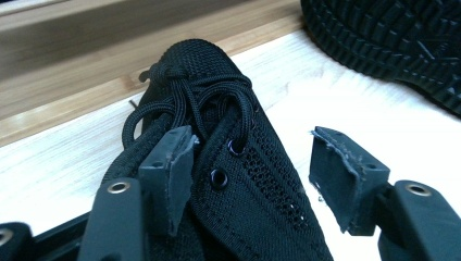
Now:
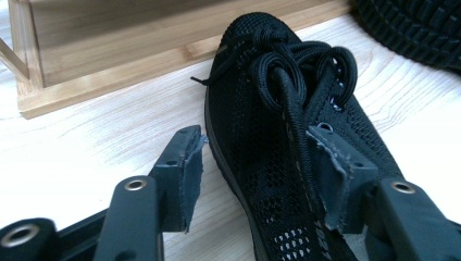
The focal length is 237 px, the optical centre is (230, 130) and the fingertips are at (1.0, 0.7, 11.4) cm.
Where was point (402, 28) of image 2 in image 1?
[349, 43]
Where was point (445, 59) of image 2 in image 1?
[391, 72]
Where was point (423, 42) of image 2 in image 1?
[369, 57]
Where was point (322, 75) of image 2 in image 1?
[223, 116]
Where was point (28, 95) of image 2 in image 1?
out of view
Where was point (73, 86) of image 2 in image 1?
[5, 126]
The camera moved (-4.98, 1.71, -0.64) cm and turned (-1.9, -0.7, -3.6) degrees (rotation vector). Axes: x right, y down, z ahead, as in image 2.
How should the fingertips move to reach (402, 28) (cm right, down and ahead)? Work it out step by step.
In image 1: (349, 43)
Lens distortion: small
With the camera's turn undone = (349, 43) rotated by (1.9, 0.7, 3.6) degrees = (360, 41)
Shift in x = 360 - 402 = -42 px
Pixels from centre = 360 - 230 = 130 px
Depth = (focal length * move right - pixels from centre * move ahead) / shift = (237 * (-4.98) - 130 * (-0.64)) / (-42) = (-1180.26 - (-83.2)) / (-42) = -1097.06 / (-42) = 26.1 cm
Right of the camera ~ 19.2 cm
Down from the camera ~ -11.4 cm
From the fingertips = (right, down, depth) - fingertips = (19.2, -11.4, 26.1) - (1.0, 0.7, 11.4) = (18.2, -12.1, 14.7) cm
Between the fingers? no
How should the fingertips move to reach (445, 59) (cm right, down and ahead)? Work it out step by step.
In image 1: (391, 72)
Lens distortion: small
With the camera's turn undone = (391, 72) rotated by (1.9, 0.7, 3.6) degrees = (400, 74)
Shift in x = 400 - 445 = -45 px
Pixels from centre = 400 - 230 = 170 px
Depth = (focal length * move right - pixels from centre * move ahead) / shift = (237 * (-4.98) - 170 * (-0.64)) / (-45) = (-1180.26 - (-108.8)) / (-45) = -1071.46 / (-45) = 23.8 cm
Right of the camera ~ 21.8 cm
Down from the camera ~ -7.3 cm
From the fingertips = (right, down, depth) - fingertips = (21.8, -7.3, 23.8) - (1.0, 0.7, 11.4) = (20.8, -8.0, 12.4) cm
Between the fingers? no
